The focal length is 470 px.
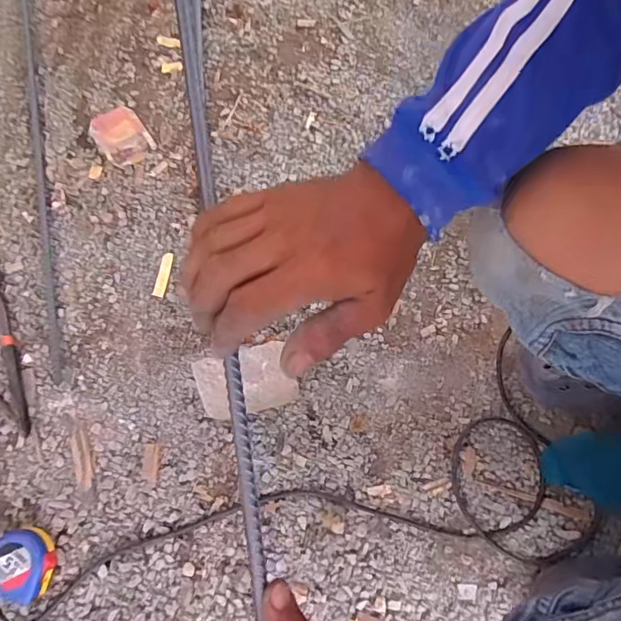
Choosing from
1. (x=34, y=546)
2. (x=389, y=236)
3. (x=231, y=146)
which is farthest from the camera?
(x=231, y=146)

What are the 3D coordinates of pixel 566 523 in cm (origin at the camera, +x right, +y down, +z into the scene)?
(29.7, 24.7, 54.6)

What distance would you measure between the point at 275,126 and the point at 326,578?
58.9 cm

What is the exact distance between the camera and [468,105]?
248 millimetres

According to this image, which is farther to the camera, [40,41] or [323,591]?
[40,41]

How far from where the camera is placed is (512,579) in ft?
1.755

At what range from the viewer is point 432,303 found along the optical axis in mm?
614

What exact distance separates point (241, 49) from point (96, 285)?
1.329 ft

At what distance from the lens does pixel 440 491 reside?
557 millimetres

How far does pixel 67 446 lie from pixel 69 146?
0.405 meters

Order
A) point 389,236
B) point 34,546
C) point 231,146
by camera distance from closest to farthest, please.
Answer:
point 389,236
point 34,546
point 231,146

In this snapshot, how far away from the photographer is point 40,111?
2.215 ft

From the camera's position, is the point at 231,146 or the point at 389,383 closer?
the point at 389,383

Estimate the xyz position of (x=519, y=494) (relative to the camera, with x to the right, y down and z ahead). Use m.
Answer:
(0.246, 0.216, 0.555)

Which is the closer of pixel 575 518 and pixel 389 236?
pixel 389 236

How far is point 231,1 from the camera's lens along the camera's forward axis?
713 millimetres

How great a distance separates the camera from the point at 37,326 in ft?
1.985

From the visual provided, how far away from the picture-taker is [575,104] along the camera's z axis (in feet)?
0.894

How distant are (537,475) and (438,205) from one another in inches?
17.22

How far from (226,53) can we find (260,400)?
518 mm

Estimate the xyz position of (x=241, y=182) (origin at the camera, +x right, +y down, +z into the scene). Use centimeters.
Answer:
(-9.6, -17.7, 65.4)

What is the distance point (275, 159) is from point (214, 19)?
24.8cm

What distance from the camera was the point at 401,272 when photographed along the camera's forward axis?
261 millimetres
